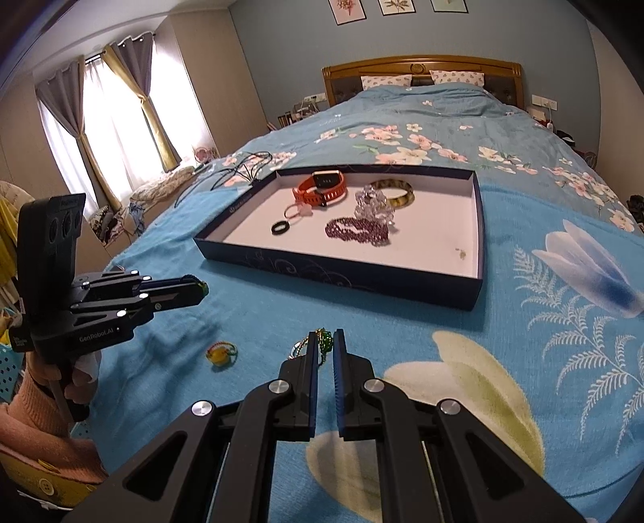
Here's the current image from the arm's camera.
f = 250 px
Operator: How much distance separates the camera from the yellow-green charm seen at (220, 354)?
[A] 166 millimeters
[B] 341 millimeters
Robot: A
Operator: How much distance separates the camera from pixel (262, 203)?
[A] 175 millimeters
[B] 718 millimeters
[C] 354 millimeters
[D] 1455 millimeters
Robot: C
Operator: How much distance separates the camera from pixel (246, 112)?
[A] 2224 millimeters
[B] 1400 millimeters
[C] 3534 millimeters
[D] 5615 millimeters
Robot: A
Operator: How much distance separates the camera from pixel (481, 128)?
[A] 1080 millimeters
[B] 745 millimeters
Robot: B
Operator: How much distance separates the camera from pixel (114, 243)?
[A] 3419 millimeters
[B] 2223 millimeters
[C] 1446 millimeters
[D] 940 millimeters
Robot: C
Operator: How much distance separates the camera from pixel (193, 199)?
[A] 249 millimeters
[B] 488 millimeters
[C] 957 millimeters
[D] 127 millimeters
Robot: B
